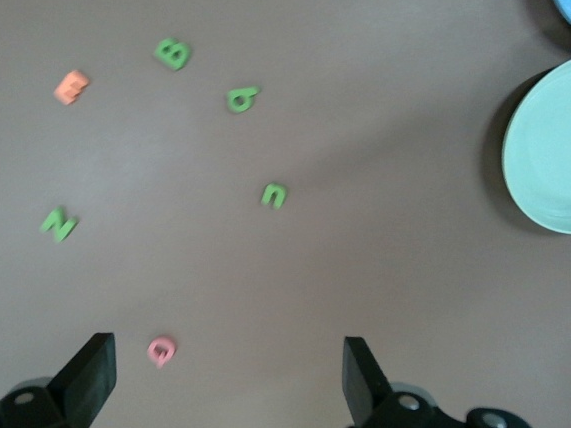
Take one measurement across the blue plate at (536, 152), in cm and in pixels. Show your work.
Actual span ≈ 15.3 cm
Edge pixels: (537, 83), (537, 222)
Apparent span = 222 - 83 = 139 px
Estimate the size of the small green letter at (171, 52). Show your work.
Actual span ≈ 3.5 cm
Edge pixels: (158, 46), (187, 60)
Apparent span = √((187 - 158)² + (60 - 46)²) = 32 px
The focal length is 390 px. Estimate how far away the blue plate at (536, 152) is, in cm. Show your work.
Depth = focal length × actual span / apparent span = 390 × 15.3 / 139 = 42.9 cm
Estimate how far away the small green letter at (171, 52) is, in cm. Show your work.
Depth = focal length × actual span / apparent span = 390 × 3.5 / 32 = 42.7 cm
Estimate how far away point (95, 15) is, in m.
0.411
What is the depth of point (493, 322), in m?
0.492
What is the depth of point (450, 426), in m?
0.103
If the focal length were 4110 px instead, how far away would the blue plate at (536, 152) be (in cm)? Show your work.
Depth = focal length × actual span / apparent span = 4110 × 15.3 / 139 = 452.4 cm
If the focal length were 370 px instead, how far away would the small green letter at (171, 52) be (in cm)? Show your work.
Depth = focal length × actual span / apparent span = 370 × 3.5 / 32 = 40.5 cm
